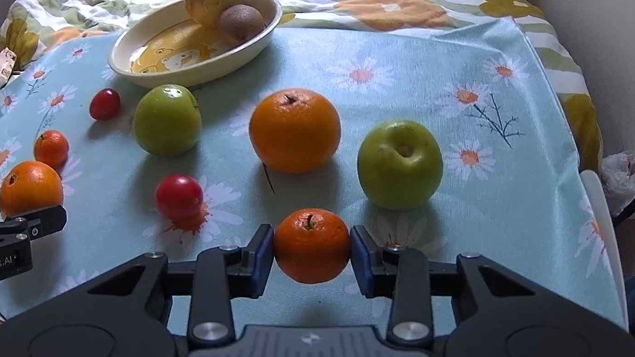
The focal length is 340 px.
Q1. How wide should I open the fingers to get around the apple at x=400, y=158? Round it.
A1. 5 cm, roughly.

